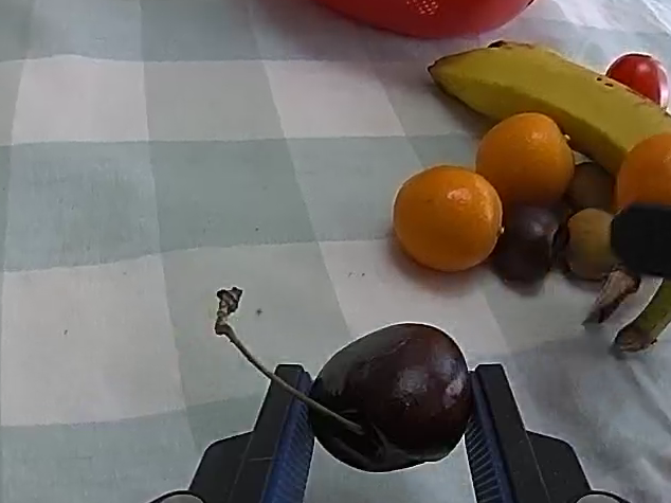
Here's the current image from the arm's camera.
Which way, left or right, should you tell someone standing in front of the camera and facing it to turn so the red tomato near (646, 74) is straight ahead? Answer: left
In the camera's image, would moving the orange near (446, 217) straight to the right head it toward the red tomato near (646, 74)? Answer: yes
